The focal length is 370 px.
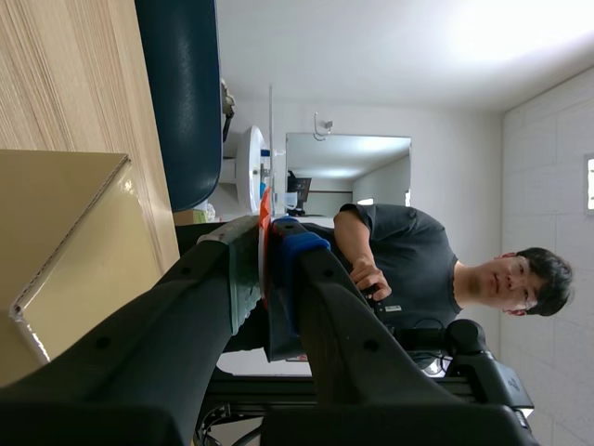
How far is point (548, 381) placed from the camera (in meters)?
2.30

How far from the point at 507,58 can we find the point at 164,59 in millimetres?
2028

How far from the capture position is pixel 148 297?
76 millimetres

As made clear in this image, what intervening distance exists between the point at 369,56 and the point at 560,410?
241.6 cm

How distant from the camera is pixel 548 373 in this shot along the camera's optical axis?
7.517 feet

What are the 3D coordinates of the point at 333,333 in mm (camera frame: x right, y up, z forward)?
(6, -22, 70)

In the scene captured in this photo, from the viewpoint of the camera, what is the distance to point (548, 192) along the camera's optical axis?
89.83 inches

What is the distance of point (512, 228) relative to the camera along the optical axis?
8.557 ft

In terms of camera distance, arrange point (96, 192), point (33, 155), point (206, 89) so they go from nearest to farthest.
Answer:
point (96, 192) → point (33, 155) → point (206, 89)

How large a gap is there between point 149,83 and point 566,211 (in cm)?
244.9

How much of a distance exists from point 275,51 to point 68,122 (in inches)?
75.42

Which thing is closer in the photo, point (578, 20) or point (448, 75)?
point (578, 20)

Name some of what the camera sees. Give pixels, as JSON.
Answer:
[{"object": "paddle", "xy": [264, 221]}]

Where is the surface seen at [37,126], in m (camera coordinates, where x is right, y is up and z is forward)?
(-0.193, 0.068, 0.261)

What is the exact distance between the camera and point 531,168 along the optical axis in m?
2.44

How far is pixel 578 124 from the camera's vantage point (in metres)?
2.07

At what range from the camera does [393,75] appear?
222.9cm

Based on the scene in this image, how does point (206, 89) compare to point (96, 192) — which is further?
point (206, 89)
